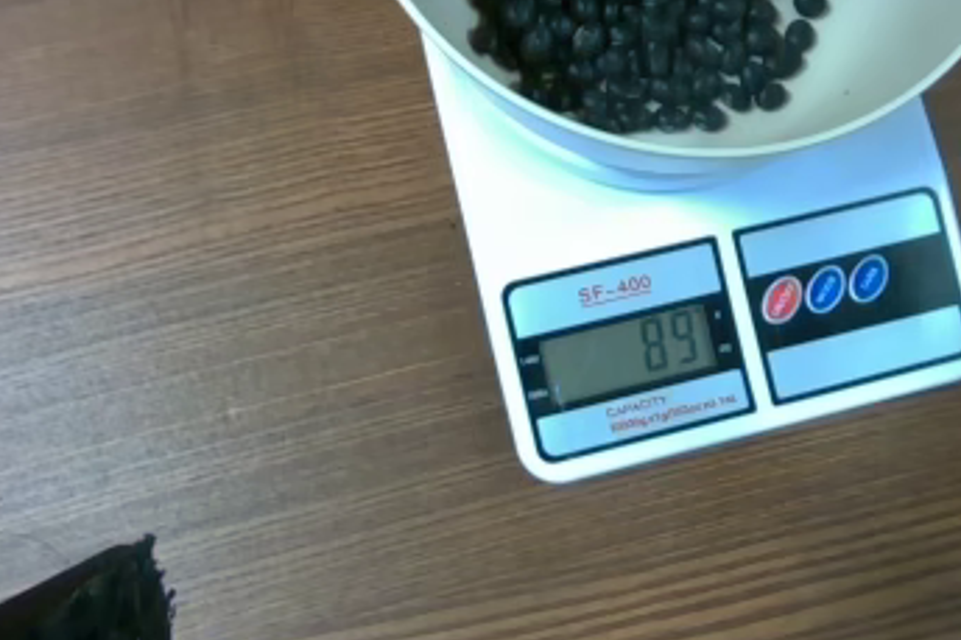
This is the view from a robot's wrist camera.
Looking at the gripper, is the scale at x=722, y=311 off to its left or its right?
[A] right
[B] left
[A] right

Can you tell how far the scale is from the camera?
[A] 5 inches
[B] 11 inches
[B] 11 inches

